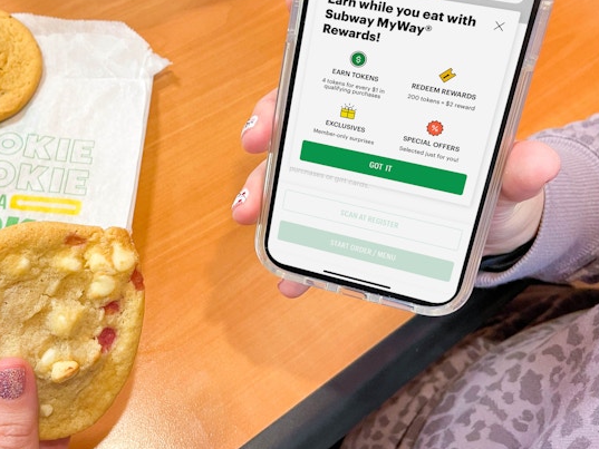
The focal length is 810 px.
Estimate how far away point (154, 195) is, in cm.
32.6
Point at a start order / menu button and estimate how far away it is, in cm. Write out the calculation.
Position in the image: (365, 251)
Opposite edges: (278, 228), (452, 271)
Size in the image = √((452 − 278)² + (271 − 228)²) = 179 px
Physical size ≈ 5.9 cm
Depth = focal length × physical size ÷ size in the image = 810 × 5.9 ÷ 179 = 26.7 cm
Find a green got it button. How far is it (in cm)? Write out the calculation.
Position in the image: (382, 167)
Opposite edges: (301, 149), (464, 185)
Size in the image = √((464 − 301)² + (185 − 149)²) = 167 px
Physical size ≈ 5.3 cm
Depth = focal length × physical size ÷ size in the image = 810 × 5.3 ÷ 167 = 25.7 cm
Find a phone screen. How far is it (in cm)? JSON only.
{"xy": [406, 60], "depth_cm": 25.2}
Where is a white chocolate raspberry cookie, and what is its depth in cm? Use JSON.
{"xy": [30, 322], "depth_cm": 27.4}
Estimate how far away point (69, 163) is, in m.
0.323
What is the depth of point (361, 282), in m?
0.269
